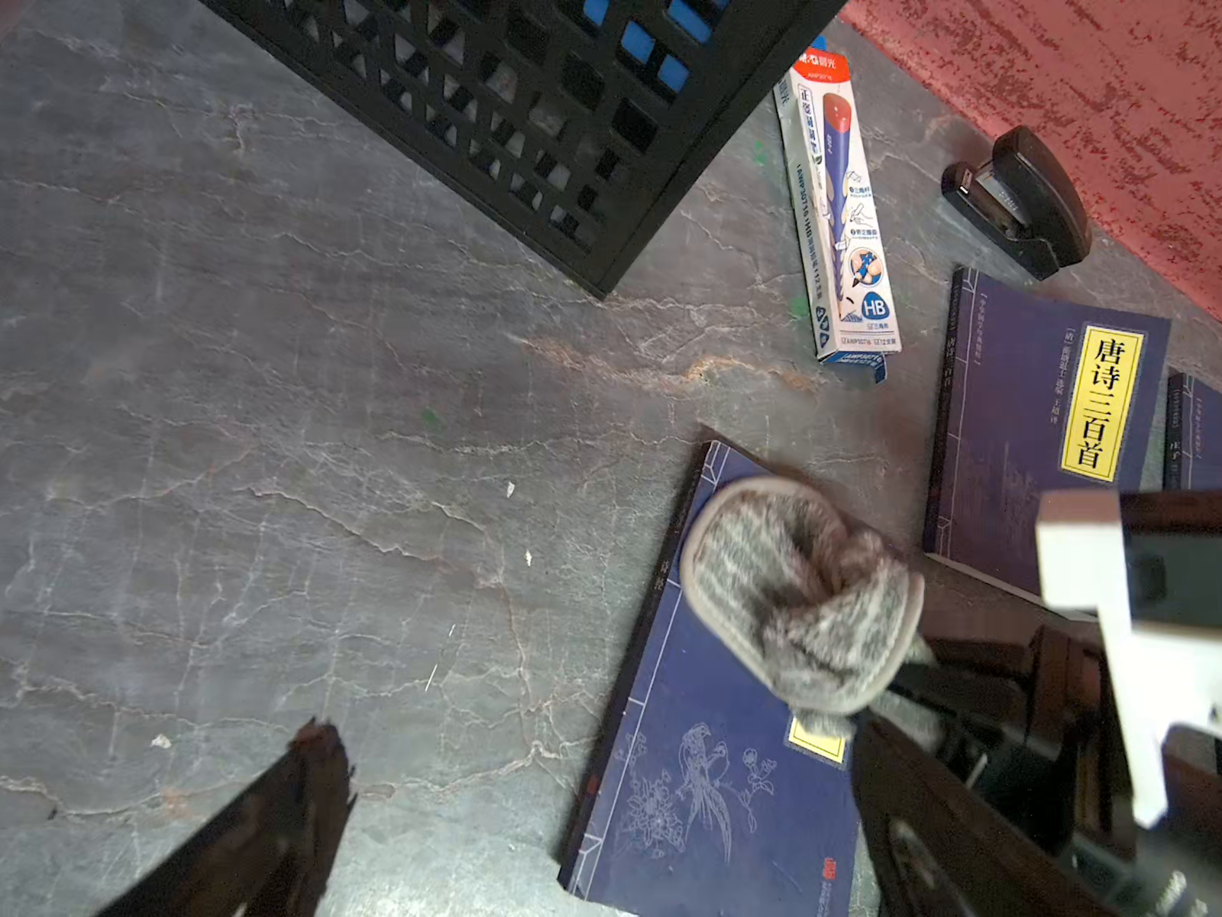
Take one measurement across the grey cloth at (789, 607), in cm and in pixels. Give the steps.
Physical size ≈ 8.1 cm
Edge pixels: (739, 658), (869, 528)
Size in pixels = √((869 - 739)² + (658 - 528)²) = 184 px
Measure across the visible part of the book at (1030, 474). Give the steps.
Physical size ≈ 18.6 cm
Edge pixels: (1009, 590), (1062, 301)
Size in pixels = √((1062 - 1009)² + (590 - 301)²) = 294 px
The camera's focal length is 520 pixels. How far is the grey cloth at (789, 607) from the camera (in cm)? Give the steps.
Distance from the camera = focal length × physical size / size in pixels = 520 × 8.1 / 184 = 22.9 cm
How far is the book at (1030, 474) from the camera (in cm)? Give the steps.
Distance from the camera = focal length × physical size / size in pixels = 520 × 18.6 / 294 = 32.9 cm
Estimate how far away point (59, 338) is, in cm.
18.2
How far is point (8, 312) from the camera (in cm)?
17.9
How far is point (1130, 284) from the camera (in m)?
0.416
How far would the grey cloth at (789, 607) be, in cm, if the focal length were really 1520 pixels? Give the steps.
Distance from the camera = focal length × physical size / size in pixels = 1520 × 8.1 / 184 = 66.9 cm
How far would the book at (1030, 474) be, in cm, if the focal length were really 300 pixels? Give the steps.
Distance from the camera = focal length × physical size / size in pixels = 300 × 18.6 / 294 = 19.0 cm
